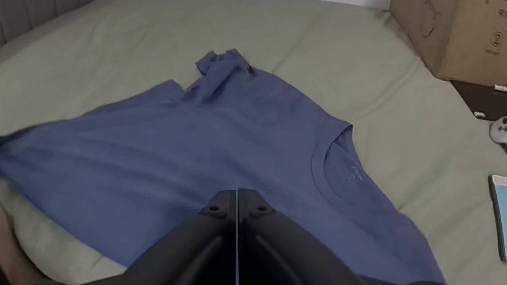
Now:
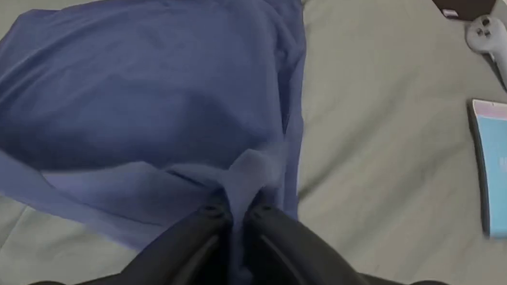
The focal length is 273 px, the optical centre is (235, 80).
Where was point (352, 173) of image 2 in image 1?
[412, 214]
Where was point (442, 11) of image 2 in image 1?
[473, 112]
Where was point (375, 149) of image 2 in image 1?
[426, 201]
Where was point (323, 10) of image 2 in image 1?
[388, 105]
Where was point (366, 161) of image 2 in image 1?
[421, 208]
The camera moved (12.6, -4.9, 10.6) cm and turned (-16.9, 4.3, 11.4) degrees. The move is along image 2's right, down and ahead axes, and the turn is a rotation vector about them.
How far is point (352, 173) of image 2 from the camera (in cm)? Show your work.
Same point in image 1: (412, 214)
Lens distortion: too large to triangulate
Estimated depth ≈ 23.5 cm
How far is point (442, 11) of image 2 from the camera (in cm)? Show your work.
Same point in image 1: (473, 112)
Lens distortion: too large to triangulate
Estimated depth ≈ 37.4 cm
